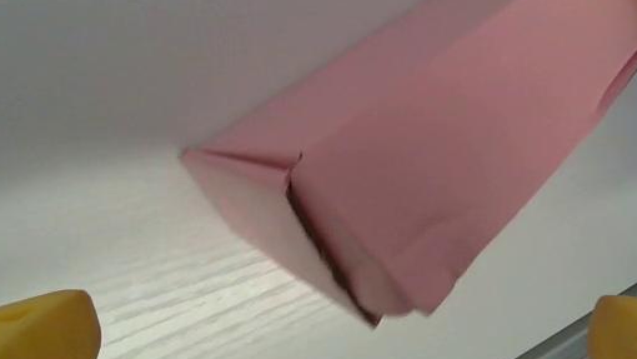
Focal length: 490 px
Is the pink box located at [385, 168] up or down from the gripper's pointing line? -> Move the gripper up.
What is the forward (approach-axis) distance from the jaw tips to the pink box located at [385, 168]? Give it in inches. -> It's 0.6 inches.
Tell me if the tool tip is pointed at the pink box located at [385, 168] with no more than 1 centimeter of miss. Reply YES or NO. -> NO
